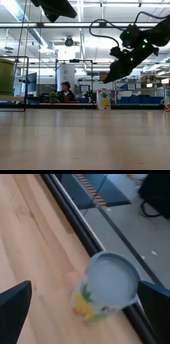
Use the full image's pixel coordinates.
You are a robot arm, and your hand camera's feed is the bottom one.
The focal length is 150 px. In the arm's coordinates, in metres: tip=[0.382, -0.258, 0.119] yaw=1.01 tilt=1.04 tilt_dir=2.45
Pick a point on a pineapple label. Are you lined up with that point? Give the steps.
Pineapple label: pixel (107, 287)
Going straight down, the gripper lands at: (59, 330)
Offset right in the image ≈ 0.039 m
Offset up in the image ≈ 0.028 m
Image right, in the arm's axes = (cos(yaw), sin(yaw)) = (cos(1.01), sin(1.01)) = (0.532, 0.847)
Image up, in the arm's axes = (-sin(yaw), cos(yaw)) = (-0.847, 0.532)
Move = offset right × image right + offset up × image up = 0.039 × (0.532, 0.847) + 0.028 × (-0.847, 0.532) = (-0.003, 0.048) m
Target = tip + move = (0.382, -0.258) + (-0.003, 0.048) = (0.379, -0.210) m
Length of the move = √((-0.003)² + 0.048²) = 0.048 m
Lined up (within 0.02 m)? 0.048 ≥ 0.02, so no
